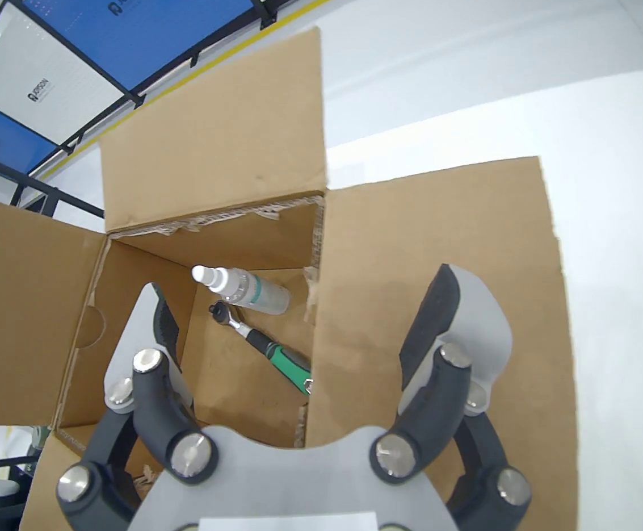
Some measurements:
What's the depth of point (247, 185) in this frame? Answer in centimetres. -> ~21.6cm
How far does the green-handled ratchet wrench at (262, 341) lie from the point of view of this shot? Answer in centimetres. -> ~33.9cm
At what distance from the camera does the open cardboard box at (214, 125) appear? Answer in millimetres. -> ~226mm
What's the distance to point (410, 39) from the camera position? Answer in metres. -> ~1.265m
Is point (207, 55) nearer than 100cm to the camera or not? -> No
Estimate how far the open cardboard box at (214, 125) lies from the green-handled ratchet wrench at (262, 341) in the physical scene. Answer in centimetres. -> ~24.4cm
